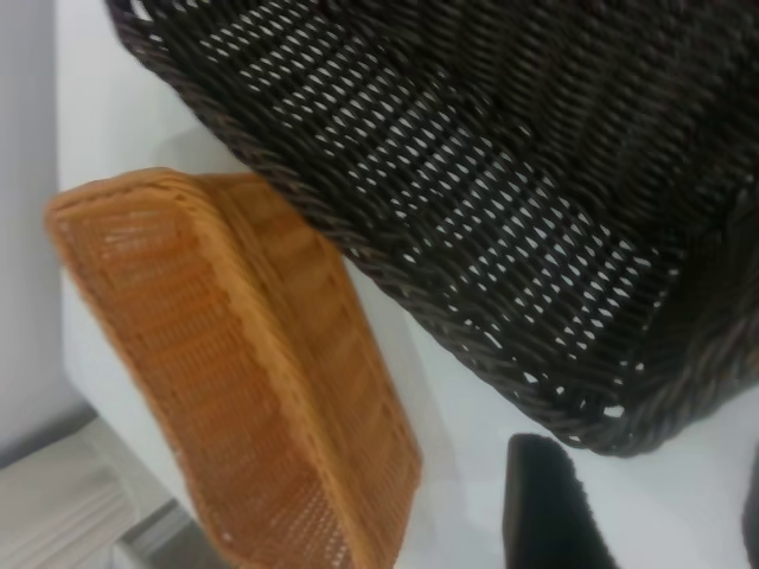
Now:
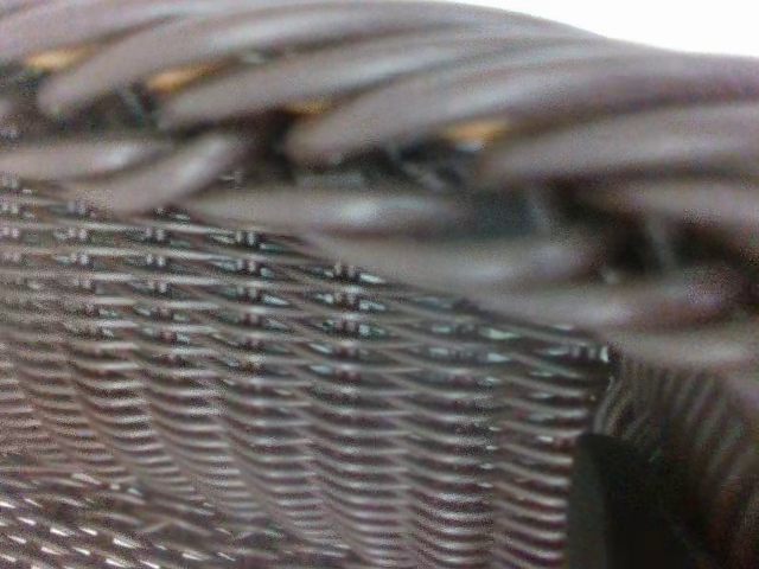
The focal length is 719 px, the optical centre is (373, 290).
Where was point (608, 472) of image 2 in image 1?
on the gripper
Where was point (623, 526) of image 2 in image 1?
on the gripper
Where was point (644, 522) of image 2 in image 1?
on the gripper
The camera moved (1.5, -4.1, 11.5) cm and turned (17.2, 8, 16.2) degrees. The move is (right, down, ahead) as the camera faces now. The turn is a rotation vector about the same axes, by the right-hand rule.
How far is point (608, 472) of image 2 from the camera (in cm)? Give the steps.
In image 1: it moves with the camera, so can't triangulate
Depth ≈ 10.7 cm
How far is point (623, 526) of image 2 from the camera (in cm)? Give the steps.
In image 1: it moves with the camera, so can't triangulate
Depth ≈ 9.4 cm
